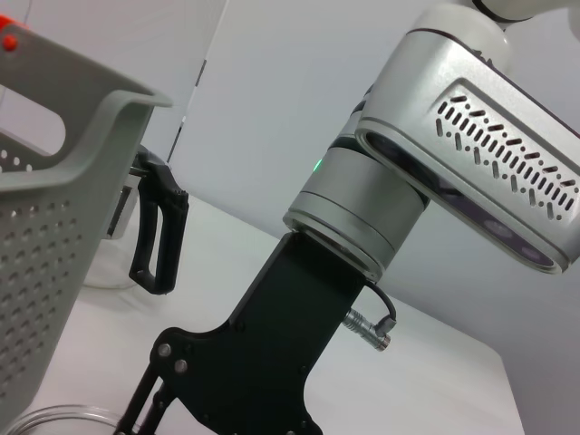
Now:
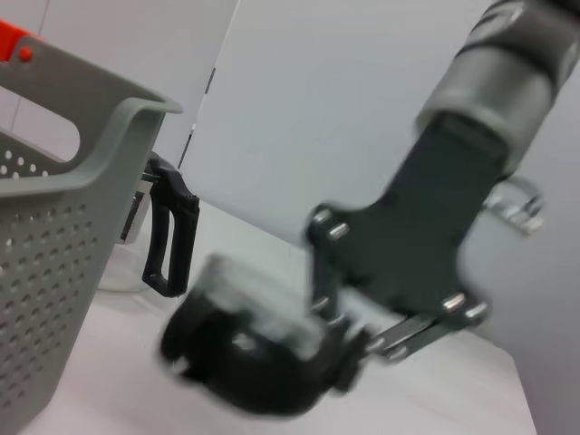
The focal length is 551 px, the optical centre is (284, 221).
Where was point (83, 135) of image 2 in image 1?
[69, 128]
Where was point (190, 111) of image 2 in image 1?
[180, 104]
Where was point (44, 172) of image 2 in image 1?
[28, 166]
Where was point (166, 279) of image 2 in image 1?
[153, 276]
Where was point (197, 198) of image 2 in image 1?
[186, 194]
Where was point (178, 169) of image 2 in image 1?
[168, 162]
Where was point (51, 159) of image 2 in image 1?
[35, 152]
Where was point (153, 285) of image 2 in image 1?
[140, 282]
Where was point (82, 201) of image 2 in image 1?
[67, 197]
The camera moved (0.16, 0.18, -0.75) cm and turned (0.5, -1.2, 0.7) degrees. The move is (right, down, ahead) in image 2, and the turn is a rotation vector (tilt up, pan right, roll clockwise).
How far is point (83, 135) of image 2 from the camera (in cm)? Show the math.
In image 1: (69, 128)
Lens distortion: small
Corrected for the turn = (69, 128) rotated by (-0.5, 1.2, -0.7) degrees = (81, 136)
Parallax in x = 81 - 83 = -2 px, too small to triangulate
Estimated depth: about 32.7 cm
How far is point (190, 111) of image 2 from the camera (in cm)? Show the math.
In image 1: (180, 104)
Lens distortion: small
Corrected for the turn = (180, 104) rotated by (-0.5, 1.2, -0.7) degrees = (191, 111)
Parallax in x = 191 - 190 = 1 px, too small to triangulate
Estimated depth: about 86.8 cm
